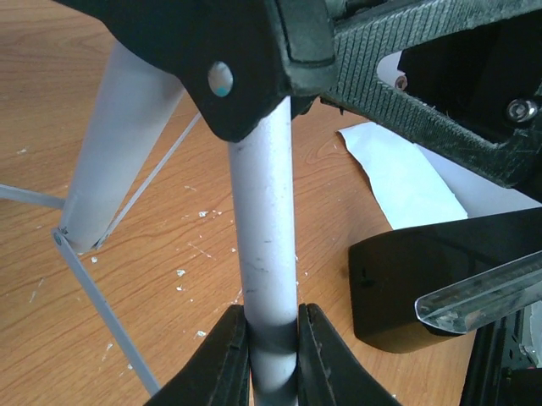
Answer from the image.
Operator: How far away from the viewer does the black hub seen at (245, 67) sit?
A. 2.3 inches
B. 1.1 inches
Robot: A
Operator: Tell me the distance between the camera and the spot at (462, 288).
A. 5.9 inches
B. 10.5 inches
Robot: B
Operator: How far does the camera sit from the spot at (302, 190)?
A. 44.4 inches
B. 14.7 inches
C. 25.5 inches
Robot: B
